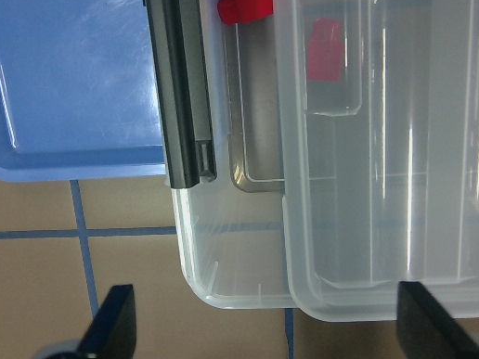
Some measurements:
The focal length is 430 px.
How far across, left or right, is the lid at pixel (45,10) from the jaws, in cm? left by 20.5 cm
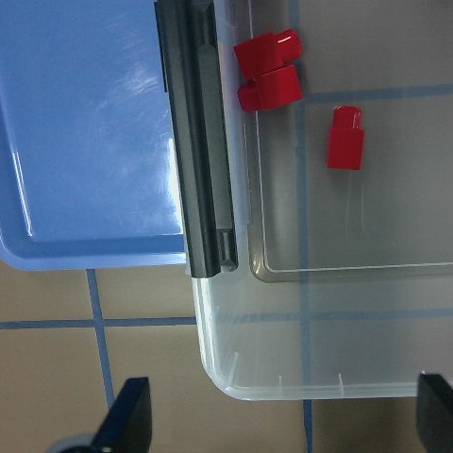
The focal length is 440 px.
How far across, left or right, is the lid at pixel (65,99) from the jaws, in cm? left by 19.9 cm
